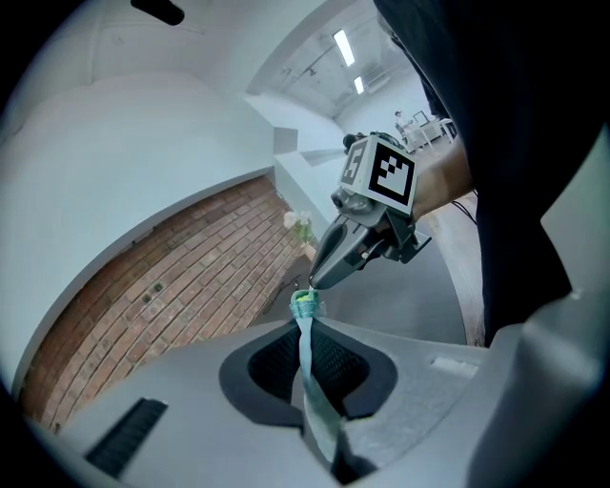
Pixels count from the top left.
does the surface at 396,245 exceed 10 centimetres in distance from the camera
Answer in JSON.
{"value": true}
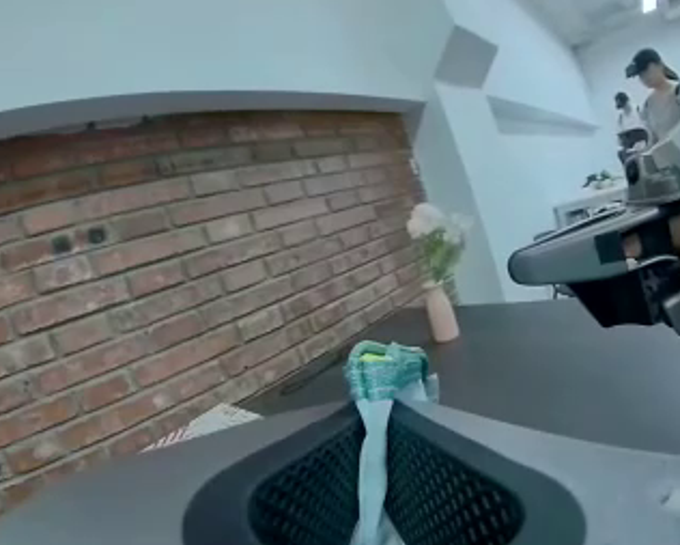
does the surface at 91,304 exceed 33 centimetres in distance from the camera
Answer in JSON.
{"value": true}
